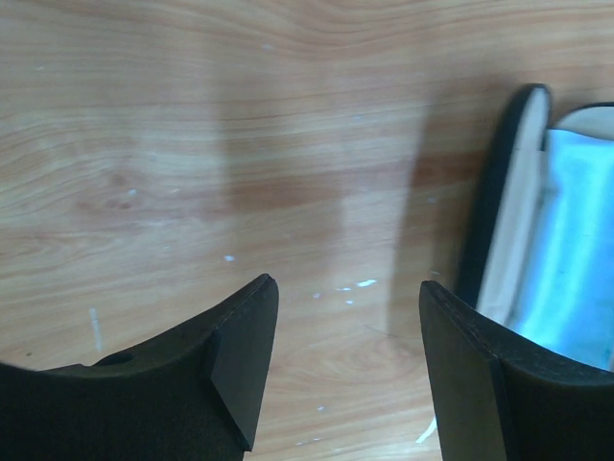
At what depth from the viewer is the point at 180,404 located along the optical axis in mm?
70

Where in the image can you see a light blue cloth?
(586, 250)

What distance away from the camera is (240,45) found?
0.178m

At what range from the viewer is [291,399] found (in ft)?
0.753

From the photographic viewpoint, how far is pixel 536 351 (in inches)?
3.14

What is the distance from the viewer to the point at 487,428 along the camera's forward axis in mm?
73

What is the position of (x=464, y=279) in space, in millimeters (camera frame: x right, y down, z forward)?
(68, 21, 172)

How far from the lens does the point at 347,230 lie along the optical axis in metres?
0.206

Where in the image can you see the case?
(509, 226)

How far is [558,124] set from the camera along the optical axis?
192mm

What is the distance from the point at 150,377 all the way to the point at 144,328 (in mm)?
157

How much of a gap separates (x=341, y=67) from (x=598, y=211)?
143 mm

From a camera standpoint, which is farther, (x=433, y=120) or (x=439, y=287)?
(x=433, y=120)

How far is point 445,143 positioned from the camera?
199mm

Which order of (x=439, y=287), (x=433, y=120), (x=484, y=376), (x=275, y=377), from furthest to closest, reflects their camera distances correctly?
(x=275, y=377), (x=433, y=120), (x=439, y=287), (x=484, y=376)

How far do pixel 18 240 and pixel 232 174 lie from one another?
95 mm

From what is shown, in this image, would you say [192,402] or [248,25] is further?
[248,25]

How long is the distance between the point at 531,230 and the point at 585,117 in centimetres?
6.0

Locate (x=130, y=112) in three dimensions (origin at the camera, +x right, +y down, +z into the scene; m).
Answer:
(-0.073, -0.049, 0.181)
